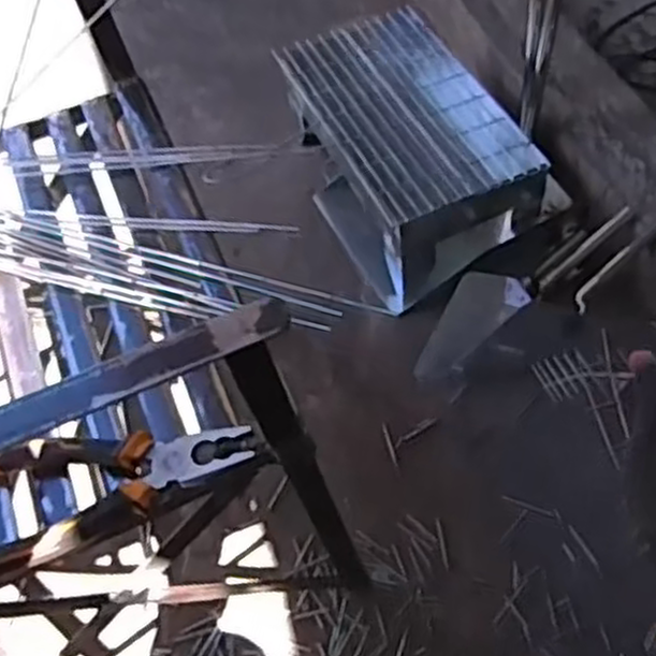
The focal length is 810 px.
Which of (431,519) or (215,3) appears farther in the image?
(215,3)

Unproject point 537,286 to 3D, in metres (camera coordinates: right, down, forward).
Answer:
(0.278, -0.055, 1.051)

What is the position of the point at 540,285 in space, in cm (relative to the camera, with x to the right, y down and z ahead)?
(28.2, -5.7, 105.2)

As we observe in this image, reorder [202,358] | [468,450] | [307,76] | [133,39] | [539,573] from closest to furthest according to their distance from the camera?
[202,358]
[539,573]
[468,450]
[307,76]
[133,39]

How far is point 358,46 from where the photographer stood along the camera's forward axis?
1192mm

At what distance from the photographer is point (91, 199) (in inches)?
28.10

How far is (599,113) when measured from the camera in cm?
114.7

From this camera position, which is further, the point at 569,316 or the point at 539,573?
the point at 569,316

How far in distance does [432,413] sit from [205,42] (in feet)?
3.005

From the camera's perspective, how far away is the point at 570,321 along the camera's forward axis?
101.1 cm

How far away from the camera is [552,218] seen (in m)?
1.120

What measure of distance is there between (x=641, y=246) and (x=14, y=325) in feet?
2.522

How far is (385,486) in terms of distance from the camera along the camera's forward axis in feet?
3.229

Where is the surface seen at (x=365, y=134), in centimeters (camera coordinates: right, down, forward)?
(5.2, -26.4, 109.2)

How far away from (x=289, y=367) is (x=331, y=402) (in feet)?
0.238

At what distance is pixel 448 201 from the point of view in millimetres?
995

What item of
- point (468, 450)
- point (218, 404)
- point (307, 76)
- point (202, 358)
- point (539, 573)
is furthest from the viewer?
point (307, 76)

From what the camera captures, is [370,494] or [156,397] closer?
[156,397]

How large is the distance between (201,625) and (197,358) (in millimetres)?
585

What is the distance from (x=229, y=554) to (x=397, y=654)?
22.1 centimetres

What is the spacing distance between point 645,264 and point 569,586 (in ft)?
1.403

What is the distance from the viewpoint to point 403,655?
87.8 centimetres

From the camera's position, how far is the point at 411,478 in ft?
3.244
